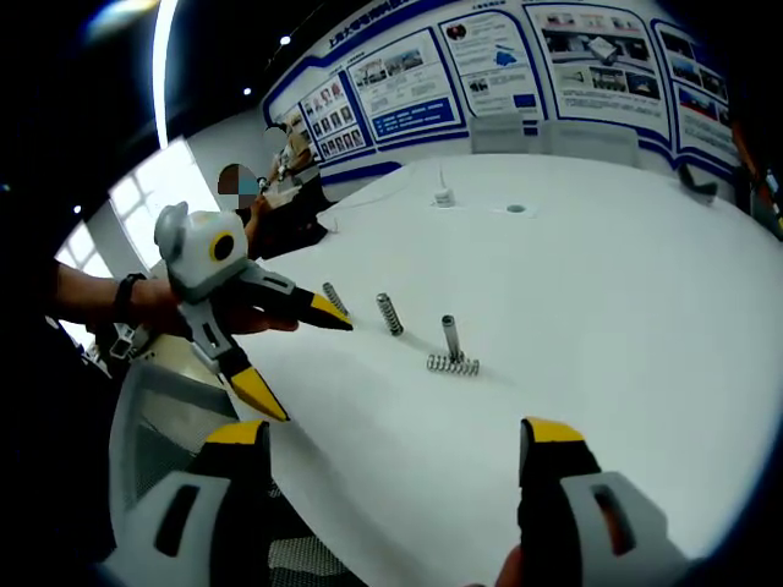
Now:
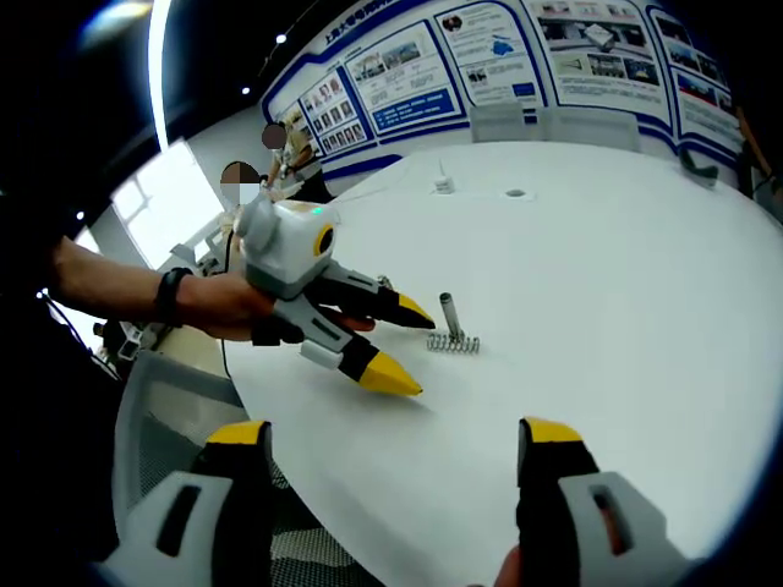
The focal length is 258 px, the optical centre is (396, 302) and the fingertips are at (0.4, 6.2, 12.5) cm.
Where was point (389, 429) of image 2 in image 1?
[386, 441]
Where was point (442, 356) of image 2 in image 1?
[441, 376]
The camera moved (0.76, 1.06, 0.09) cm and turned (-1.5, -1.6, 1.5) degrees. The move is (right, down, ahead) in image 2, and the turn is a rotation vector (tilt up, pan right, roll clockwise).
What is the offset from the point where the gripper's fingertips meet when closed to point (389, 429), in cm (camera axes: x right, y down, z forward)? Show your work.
In image 1: (386, 441)
Lens distortion: small
With the camera's turn undone = (386, 441) rotated by (1.5, 1.6, -1.5) degrees = (397, 432)
Parallax in x = 397 - 389 = 8 px, too small to triangulate
Depth: about 21.0 cm
Right of the camera: about -0.6 cm
Down from the camera: about 11.3 cm
From the fingertips = (right, down, depth) - fingertips = (-0.6, 11.3, 21.0) - (0.4, 6.2, 12.5) = (-1.0, 5.1, 8.5) cm
Would closing now pinch that exact spot? no
